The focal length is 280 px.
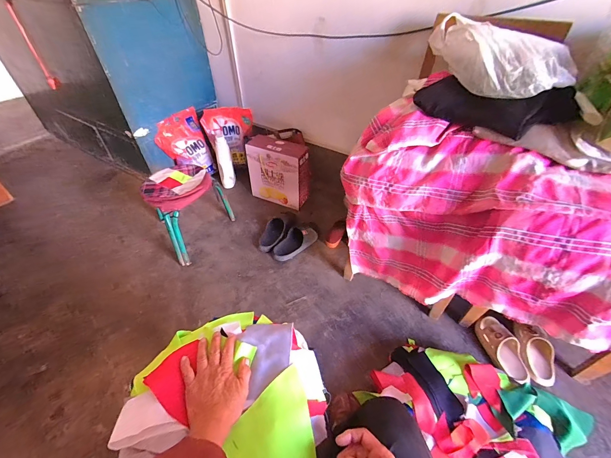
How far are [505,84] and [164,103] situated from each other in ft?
4.75

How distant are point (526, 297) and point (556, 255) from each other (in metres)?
0.14

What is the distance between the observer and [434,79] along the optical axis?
0.82 m

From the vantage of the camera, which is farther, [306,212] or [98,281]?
[306,212]

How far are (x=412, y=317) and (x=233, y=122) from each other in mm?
1285

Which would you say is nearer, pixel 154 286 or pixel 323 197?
pixel 154 286

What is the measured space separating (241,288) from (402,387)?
0.68 metres

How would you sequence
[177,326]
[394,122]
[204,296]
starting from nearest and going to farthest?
[394,122] → [177,326] → [204,296]

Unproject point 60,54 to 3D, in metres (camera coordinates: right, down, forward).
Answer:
(-1.184, -0.845, 1.353)

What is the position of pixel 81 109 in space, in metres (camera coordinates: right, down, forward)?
(-1.200, -0.643, 1.502)

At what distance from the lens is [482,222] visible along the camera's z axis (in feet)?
2.21

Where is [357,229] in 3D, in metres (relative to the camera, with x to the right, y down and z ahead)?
(0.177, 0.002, 0.951)

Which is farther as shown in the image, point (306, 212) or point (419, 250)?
point (306, 212)

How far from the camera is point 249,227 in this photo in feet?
4.45

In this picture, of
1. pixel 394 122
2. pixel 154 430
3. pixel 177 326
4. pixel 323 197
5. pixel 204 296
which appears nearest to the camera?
pixel 154 430

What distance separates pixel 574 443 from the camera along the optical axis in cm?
76.8

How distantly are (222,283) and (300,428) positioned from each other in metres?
0.82

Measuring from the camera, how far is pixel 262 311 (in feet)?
3.58

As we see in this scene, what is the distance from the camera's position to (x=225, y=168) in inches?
59.69

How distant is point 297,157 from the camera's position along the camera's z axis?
1.25m

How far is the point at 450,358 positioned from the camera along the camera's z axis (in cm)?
83.5

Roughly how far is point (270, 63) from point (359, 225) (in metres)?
1.02

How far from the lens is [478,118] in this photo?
76.0 cm
